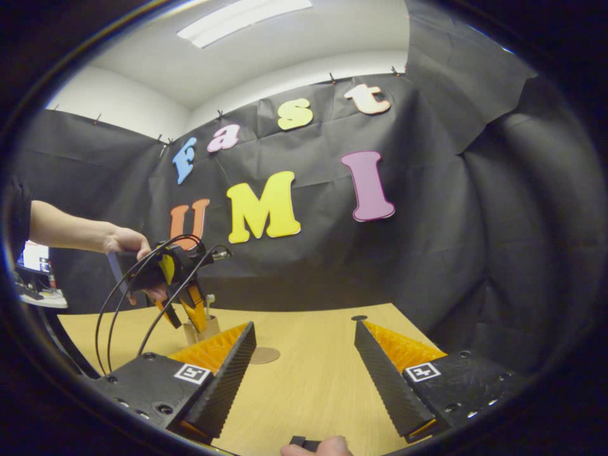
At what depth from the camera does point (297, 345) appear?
1.412 ft

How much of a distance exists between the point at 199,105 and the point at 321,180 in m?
2.579

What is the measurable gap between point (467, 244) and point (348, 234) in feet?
1.546

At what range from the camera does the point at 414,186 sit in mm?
673

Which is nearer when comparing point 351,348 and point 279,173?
point 351,348

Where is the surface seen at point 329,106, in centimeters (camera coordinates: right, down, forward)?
(13.8, -75.8, 92.0)

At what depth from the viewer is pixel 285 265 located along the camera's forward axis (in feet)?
2.677

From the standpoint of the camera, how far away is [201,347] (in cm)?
9.5

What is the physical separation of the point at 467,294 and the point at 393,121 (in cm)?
86.5

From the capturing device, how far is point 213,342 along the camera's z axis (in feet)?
0.340

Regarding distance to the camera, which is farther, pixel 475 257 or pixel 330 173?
pixel 330 173

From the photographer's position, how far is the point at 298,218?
0.840 metres

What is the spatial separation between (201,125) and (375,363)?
5.862 ft

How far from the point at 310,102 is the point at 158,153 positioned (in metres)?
1.438

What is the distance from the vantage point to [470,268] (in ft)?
1.782

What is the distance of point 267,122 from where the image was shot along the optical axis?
1.036m

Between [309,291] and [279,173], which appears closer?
[309,291]

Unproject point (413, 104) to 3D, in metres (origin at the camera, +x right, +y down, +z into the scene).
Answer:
(0.534, -0.690, 0.708)

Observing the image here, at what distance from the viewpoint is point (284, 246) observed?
83.9 centimetres

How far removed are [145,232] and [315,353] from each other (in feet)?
5.204

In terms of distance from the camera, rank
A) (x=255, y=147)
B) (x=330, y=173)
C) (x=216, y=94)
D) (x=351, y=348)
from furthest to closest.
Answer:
(x=216, y=94) → (x=255, y=147) → (x=330, y=173) → (x=351, y=348)

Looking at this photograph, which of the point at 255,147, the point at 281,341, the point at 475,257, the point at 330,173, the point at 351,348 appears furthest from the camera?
the point at 255,147

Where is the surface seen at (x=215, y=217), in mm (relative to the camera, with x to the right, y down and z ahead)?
(-475, -66, 1021)
